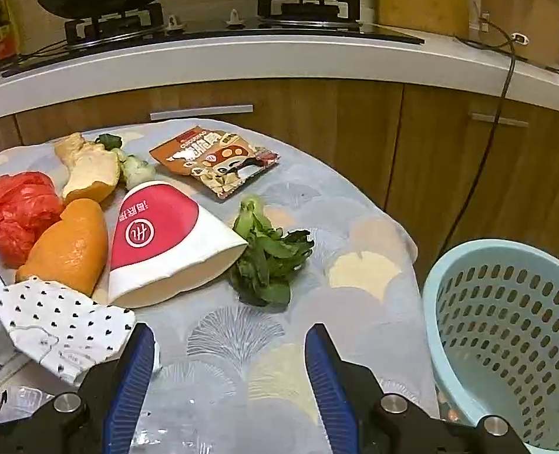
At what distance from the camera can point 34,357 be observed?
0.124m

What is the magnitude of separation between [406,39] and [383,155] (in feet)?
0.664

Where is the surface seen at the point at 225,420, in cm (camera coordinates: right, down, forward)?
(-2.5, 9.7, 16.2)

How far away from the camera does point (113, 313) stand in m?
0.172

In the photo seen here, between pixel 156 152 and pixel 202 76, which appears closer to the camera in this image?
pixel 156 152

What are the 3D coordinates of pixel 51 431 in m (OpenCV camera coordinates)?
(-0.045, 0.042, 0.054)

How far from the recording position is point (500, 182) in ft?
2.018

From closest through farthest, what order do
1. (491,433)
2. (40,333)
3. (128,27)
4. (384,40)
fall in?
(491,433), (40,333), (384,40), (128,27)

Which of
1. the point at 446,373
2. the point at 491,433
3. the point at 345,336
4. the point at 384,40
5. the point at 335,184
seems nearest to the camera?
the point at 491,433

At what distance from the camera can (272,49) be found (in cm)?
43.3

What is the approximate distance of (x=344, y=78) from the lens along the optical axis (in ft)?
1.560

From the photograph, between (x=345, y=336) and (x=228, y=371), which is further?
(x=345, y=336)

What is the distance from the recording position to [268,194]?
0.320 meters

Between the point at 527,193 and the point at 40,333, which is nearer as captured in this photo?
the point at 40,333

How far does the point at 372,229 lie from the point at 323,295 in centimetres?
8.4

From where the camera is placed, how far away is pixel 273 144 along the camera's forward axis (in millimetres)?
399

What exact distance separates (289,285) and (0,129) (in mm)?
522

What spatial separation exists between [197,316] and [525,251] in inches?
14.87

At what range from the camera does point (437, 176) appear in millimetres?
591

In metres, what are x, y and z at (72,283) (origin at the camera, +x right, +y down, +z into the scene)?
(-0.135, 0.036, 0.208)

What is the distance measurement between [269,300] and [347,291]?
0.183 ft

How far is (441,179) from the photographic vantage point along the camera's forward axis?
59.6 cm

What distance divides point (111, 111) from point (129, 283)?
0.351 metres
